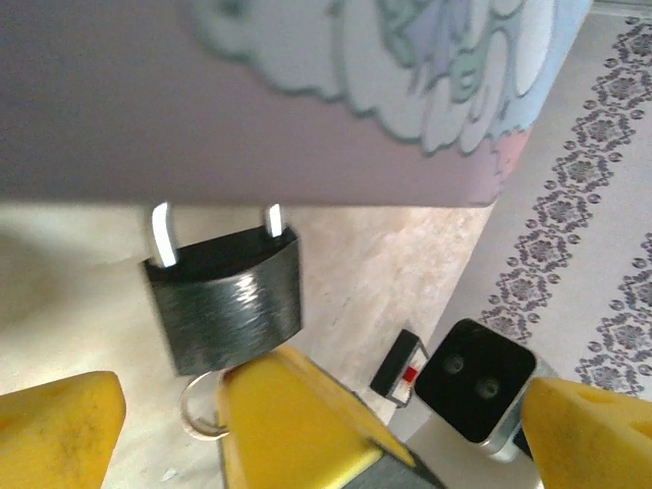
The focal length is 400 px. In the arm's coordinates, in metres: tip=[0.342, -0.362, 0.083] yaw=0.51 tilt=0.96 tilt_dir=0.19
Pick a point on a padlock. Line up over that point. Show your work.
Padlock: at (225, 290)
Going straight down, the gripper lands at: (282, 366)
Error right in the image ≈ -0.008 m
Error up in the image ≈ 0.032 m
Image right, in the arm's axes = (cos(yaw), sin(yaw)) = (cos(0.51), sin(0.51)) = (0.873, 0.488)
Image up, in the arm's axes = (-sin(yaw), cos(yaw)) = (-0.488, 0.873)
Move = error right × image right + error up × image up = -0.008 × (0.873, 0.488) + 0.032 × (-0.488, 0.873) = (-0.023, 0.024) m
Goal = tip + move = (0.342, -0.362) + (-0.023, 0.024) = (0.319, -0.338) m
Length of the move = √((-0.023)² + 0.024²) = 0.033 m
Lined up already (within 0.02 m)? 0.033 ≥ 0.02, so no
